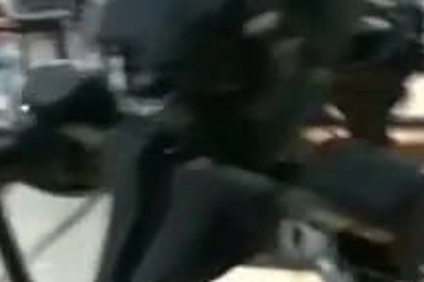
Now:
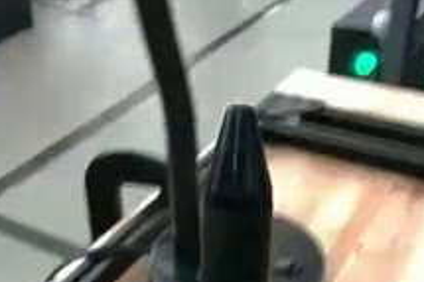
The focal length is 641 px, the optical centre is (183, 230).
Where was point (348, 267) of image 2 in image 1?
out of view
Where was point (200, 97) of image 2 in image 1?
[55, 277]
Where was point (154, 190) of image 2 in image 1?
out of view
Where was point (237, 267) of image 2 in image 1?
moved
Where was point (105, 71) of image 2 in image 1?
out of view
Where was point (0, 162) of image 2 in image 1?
out of view
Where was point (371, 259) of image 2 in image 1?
out of view
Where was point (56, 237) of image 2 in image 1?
out of view
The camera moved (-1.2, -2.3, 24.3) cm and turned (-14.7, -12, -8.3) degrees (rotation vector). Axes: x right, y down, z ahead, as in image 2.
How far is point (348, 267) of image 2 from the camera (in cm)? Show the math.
In image 1: out of view, so can't triangulate
Depth ≈ 49.1 cm
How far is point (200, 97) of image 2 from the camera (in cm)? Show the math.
In image 1: (55, 277)
Lens distortion: small
With the camera's turn undone = (55, 277) rotated by (14.7, 12, 8.3) degrees = (197, 102)
Disparity in y = 102 - 97 = 5 px, too small to triangulate
Depth ≈ 283.6 cm
